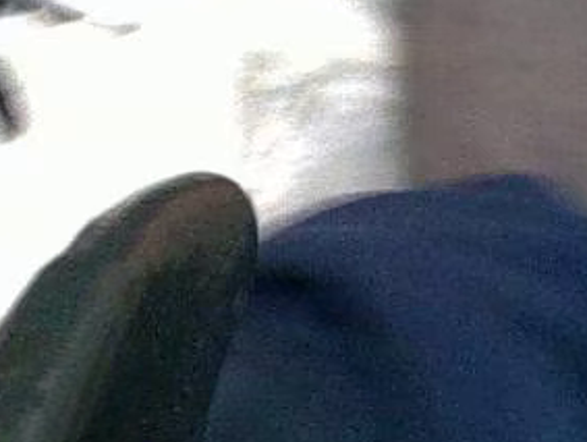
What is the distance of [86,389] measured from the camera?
0.064 meters

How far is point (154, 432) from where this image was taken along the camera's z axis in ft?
0.235

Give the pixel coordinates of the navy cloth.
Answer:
(451,413)

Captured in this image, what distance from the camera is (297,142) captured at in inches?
40.22

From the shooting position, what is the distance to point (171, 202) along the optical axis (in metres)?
0.090

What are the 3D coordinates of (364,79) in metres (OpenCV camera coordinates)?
(0.093, -0.181, 1.074)

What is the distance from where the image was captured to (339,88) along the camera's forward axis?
1.062 metres

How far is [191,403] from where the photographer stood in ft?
0.265

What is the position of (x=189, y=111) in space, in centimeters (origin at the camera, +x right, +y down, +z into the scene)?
(-11.8, -13.0, 101.1)

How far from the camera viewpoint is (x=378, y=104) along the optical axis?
3.491 feet

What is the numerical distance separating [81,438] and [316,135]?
976 mm

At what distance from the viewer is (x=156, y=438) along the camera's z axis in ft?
0.236
